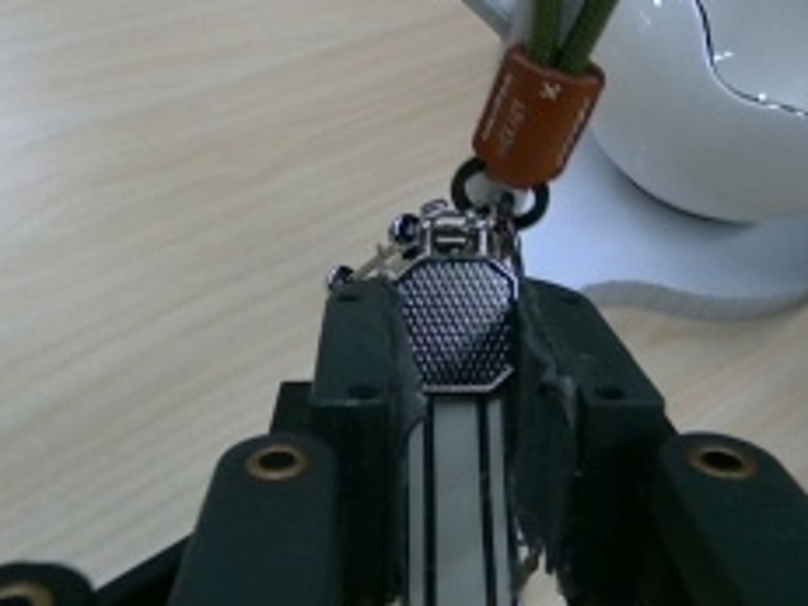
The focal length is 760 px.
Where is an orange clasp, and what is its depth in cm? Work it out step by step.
Location: (536, 117)
Endpoints: (489, 102), (577, 136)
Apparent span = sqrt((577 - 489)**2 + (136 - 102)**2) = 94 px
Actual span ~ 2.3 cm
Distance = focal length * actual span / apparent span = 760 * 2.3 / 94 = 18.6 cm
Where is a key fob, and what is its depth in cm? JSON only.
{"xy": [456, 327], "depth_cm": 10.8}
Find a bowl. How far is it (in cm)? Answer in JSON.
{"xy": [701, 92], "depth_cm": 26.4}
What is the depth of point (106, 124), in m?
0.34
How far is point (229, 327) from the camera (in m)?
0.29
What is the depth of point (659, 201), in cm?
33.6
